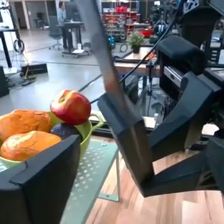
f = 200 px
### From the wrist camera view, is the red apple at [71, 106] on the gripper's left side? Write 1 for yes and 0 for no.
1

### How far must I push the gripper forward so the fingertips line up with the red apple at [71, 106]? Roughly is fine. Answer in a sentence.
The approach-axis offset between the TCP and the red apple at [71, 106] is 22 cm.

